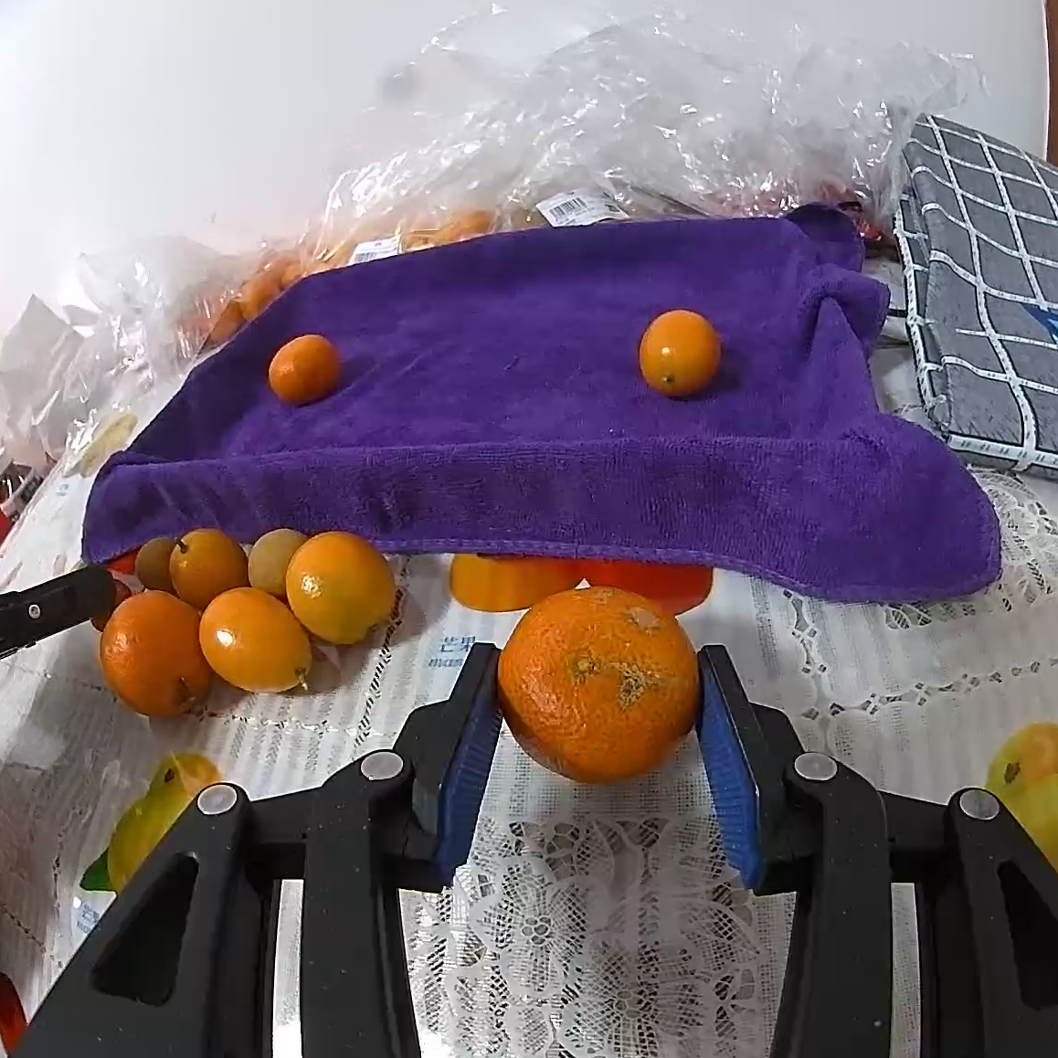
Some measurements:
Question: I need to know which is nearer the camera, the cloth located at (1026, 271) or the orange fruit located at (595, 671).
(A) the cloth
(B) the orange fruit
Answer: B

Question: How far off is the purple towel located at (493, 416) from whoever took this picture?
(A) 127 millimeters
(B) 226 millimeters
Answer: B

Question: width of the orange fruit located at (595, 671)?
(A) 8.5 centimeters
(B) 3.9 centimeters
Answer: B

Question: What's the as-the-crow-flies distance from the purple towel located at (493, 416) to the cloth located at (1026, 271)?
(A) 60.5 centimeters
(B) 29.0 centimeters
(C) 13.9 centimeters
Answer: B

